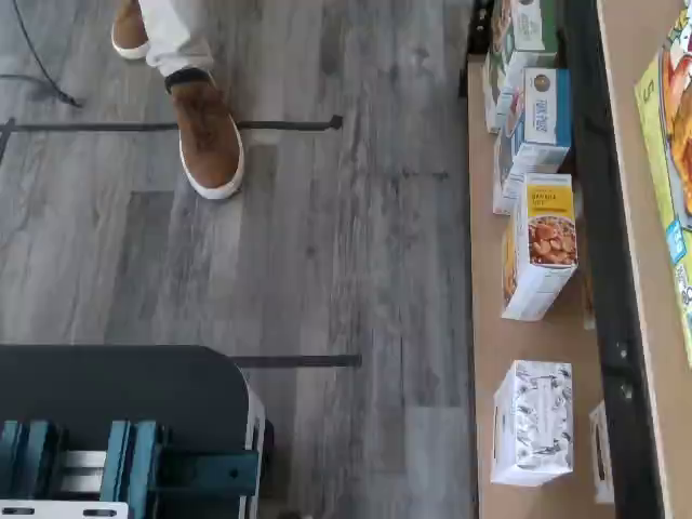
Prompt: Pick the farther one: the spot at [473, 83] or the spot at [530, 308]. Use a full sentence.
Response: Measured from the camera, the farther of the spot at [473, 83] and the spot at [530, 308] is the spot at [473, 83].

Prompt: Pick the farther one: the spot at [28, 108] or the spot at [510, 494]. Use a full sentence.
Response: Measured from the camera, the farther of the spot at [28, 108] and the spot at [510, 494] is the spot at [28, 108].

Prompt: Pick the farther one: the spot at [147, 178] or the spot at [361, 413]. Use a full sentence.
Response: Measured from the camera, the farther of the spot at [147, 178] and the spot at [361, 413] is the spot at [147, 178].

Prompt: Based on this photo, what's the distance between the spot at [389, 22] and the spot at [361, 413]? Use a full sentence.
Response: Measured in 3D, the distance from the spot at [389, 22] to the spot at [361, 413] is 29.4 inches.

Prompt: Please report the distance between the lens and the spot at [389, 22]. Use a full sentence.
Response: The distance between the lens and the spot at [389, 22] is 49.5 inches.

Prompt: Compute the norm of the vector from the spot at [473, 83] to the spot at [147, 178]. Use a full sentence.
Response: The estimated distance from the spot at [147, 178] to the spot at [473, 83] is 23.1 inches.

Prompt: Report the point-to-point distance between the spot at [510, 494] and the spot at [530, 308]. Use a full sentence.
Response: Going straight from the spot at [510, 494] to the spot at [530, 308] covers 9.3 inches.

